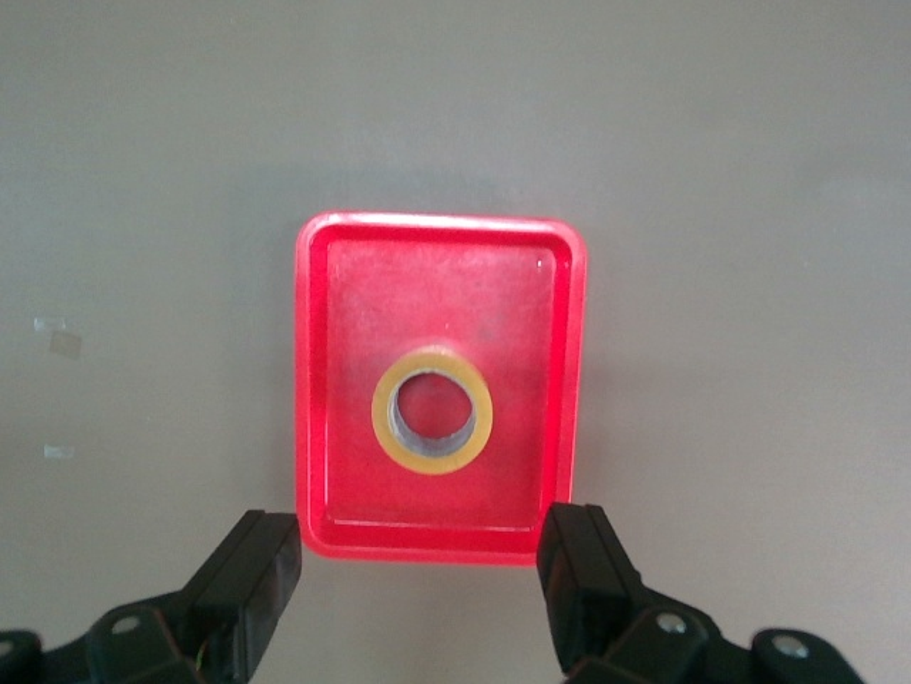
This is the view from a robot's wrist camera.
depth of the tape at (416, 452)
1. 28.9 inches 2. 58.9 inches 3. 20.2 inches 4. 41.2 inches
3
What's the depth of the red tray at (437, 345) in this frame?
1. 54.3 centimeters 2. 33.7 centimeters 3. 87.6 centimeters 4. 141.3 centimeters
1
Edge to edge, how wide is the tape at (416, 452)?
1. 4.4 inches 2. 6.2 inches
1
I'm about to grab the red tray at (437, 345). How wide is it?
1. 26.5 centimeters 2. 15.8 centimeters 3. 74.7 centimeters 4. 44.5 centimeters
1
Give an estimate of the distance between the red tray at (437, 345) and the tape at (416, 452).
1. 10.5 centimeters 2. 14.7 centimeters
1
